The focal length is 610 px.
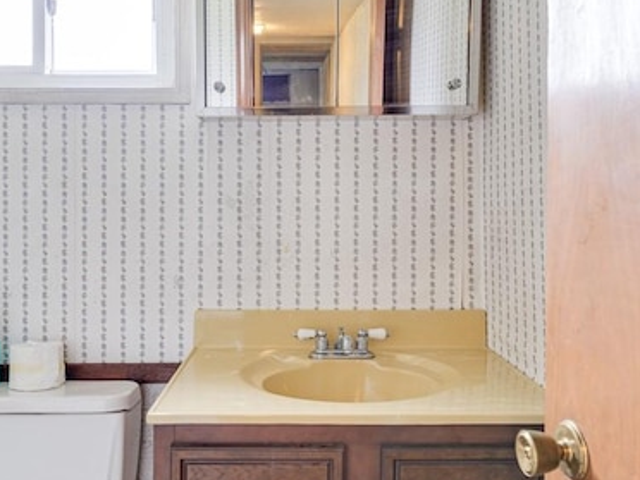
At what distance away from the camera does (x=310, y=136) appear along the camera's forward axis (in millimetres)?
1557

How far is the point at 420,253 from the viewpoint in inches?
62.6

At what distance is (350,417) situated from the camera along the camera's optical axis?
106 cm

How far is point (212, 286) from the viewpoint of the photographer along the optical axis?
1543 mm

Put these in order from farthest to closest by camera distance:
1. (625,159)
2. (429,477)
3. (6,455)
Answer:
(6,455)
(429,477)
(625,159)

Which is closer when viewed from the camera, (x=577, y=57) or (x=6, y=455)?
(x=577, y=57)

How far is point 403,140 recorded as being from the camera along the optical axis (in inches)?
62.2

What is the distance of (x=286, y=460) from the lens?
1065mm

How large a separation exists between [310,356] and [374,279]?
0.88 ft

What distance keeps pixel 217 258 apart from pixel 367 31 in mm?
664

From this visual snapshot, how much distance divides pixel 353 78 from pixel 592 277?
0.95 meters

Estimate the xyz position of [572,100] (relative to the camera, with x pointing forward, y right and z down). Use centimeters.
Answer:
(66, 26, -15)

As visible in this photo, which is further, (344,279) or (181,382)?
(344,279)

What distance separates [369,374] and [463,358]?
23 cm

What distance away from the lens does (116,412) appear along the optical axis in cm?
134

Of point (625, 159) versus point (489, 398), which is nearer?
point (625, 159)

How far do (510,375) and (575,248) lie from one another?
763mm

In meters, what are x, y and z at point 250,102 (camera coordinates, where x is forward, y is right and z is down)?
(1.43, -0.17, -0.33)

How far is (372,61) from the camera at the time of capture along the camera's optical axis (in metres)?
1.44

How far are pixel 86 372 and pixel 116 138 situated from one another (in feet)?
1.96

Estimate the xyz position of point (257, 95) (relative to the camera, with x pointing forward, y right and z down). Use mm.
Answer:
(1432, -151, -344)

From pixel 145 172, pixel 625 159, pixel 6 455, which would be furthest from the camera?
pixel 145 172

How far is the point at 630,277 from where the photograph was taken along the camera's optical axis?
0.56 metres
